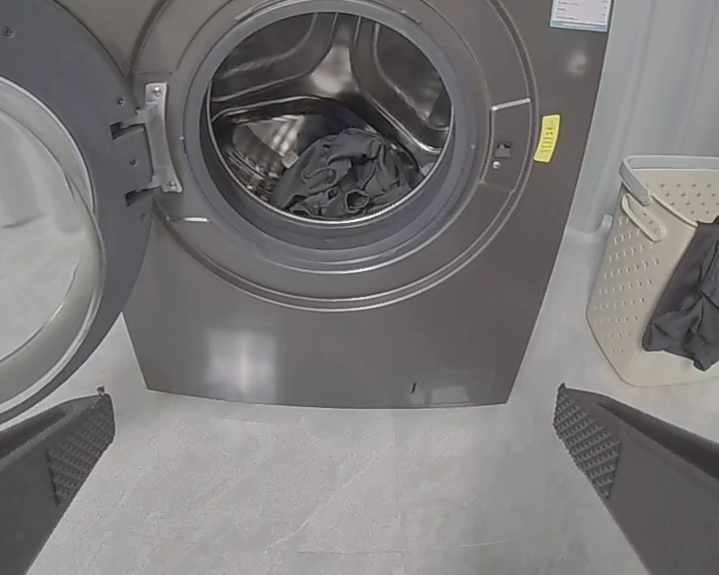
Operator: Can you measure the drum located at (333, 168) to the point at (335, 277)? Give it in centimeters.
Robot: Looks like 16.6 cm.
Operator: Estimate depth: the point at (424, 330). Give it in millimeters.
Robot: Close to 653 mm.
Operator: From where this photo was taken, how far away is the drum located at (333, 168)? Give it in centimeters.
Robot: Roughly 65.2 cm.
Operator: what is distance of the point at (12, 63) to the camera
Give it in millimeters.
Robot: The point at (12, 63) sits about 288 mm away.
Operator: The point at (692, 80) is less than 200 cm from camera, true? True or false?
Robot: true
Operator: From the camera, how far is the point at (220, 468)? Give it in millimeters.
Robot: I'd estimate 686 mm.
